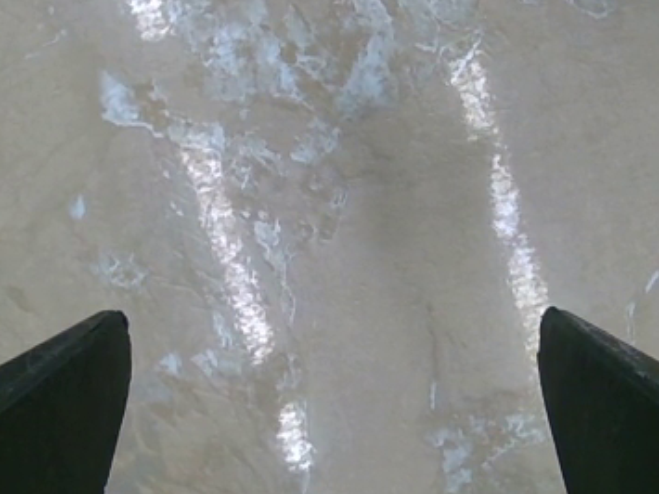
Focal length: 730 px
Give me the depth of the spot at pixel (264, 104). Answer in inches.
about 11.5 inches

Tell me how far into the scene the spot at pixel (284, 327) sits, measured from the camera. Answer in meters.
about 0.307 meters

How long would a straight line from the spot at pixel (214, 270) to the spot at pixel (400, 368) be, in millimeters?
about 88 millimeters

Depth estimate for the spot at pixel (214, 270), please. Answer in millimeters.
about 306 millimeters

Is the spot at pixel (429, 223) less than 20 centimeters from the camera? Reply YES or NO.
NO

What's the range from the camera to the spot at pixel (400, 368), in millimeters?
about 305 millimeters

